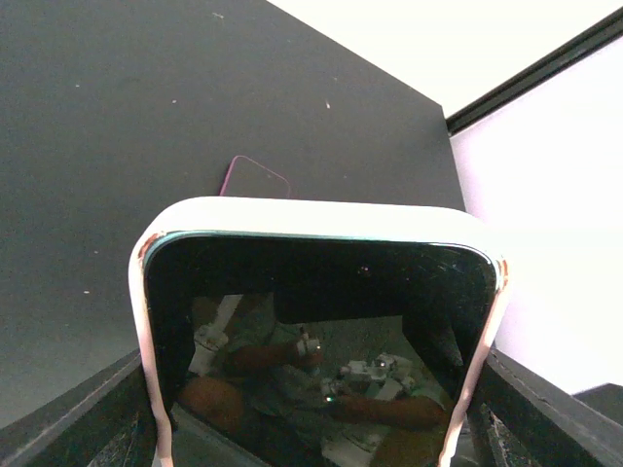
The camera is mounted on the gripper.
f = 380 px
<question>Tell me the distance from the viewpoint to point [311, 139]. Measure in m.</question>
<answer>0.494 m</answer>
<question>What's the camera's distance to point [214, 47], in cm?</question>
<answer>44.3 cm</answer>
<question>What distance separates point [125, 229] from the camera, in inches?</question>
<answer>12.5 in</answer>
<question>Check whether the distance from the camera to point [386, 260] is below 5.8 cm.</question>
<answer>nope</answer>
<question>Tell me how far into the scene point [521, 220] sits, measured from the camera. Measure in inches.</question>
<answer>26.4 in</answer>
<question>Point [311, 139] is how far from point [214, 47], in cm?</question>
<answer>15.7 cm</answer>
